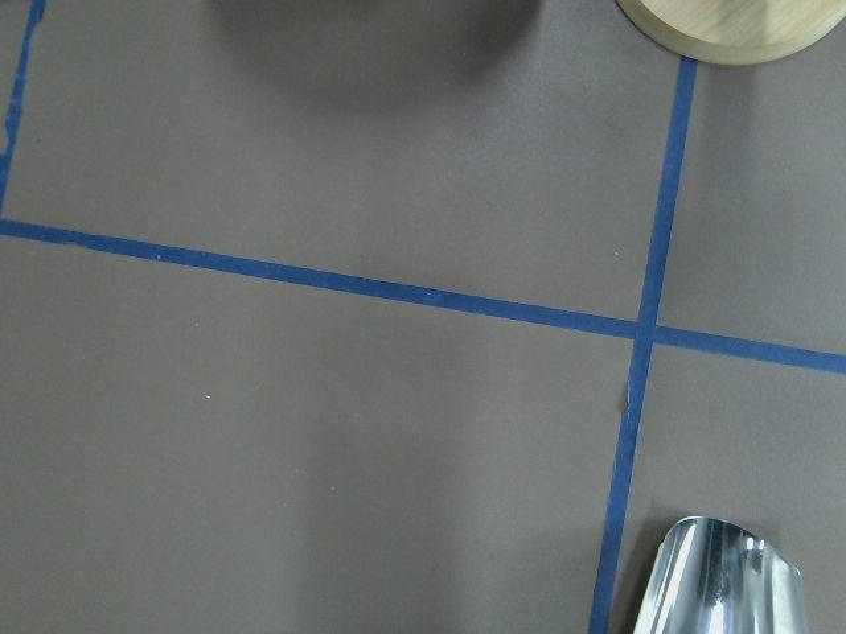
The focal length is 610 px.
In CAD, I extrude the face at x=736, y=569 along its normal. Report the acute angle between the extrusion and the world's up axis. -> around 10 deg
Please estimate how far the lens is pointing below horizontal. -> around 84 deg
